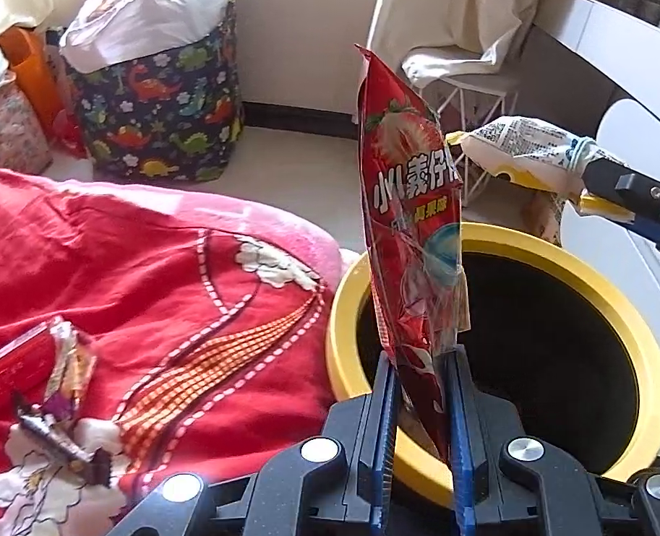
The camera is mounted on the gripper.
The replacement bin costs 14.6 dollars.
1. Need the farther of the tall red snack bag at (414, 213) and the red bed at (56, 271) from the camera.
the red bed
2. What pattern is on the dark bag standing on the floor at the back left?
Colourful dinosaurs
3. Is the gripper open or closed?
Closed on a packet
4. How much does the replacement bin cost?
The replacement bin costs 14.6 dollars.
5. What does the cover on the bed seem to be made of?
Fabric
